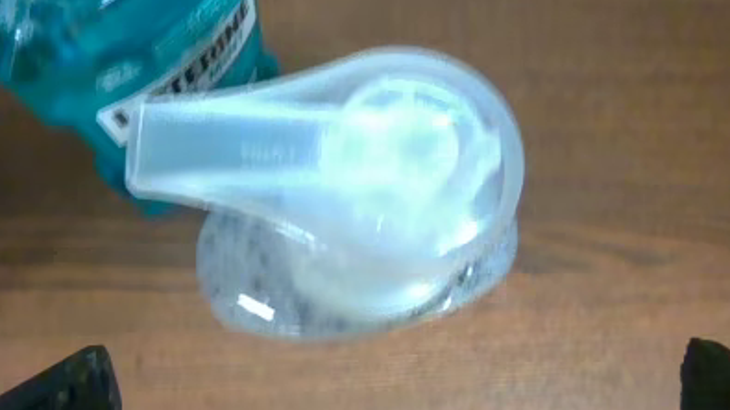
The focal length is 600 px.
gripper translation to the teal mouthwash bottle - left: 2.3 in, up: 1.9 in, forward: 2.0 in
